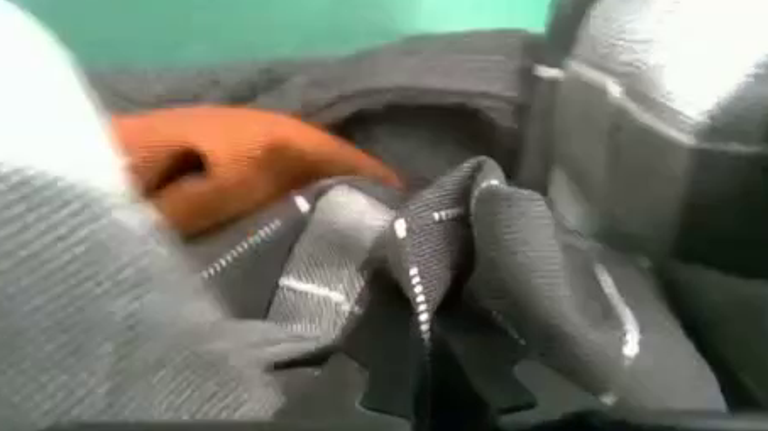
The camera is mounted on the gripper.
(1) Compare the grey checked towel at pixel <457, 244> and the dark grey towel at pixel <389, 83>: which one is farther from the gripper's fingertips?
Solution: the dark grey towel
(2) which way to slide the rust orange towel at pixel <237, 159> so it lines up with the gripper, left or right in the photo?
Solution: right
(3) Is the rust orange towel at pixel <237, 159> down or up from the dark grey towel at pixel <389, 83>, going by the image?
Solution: down
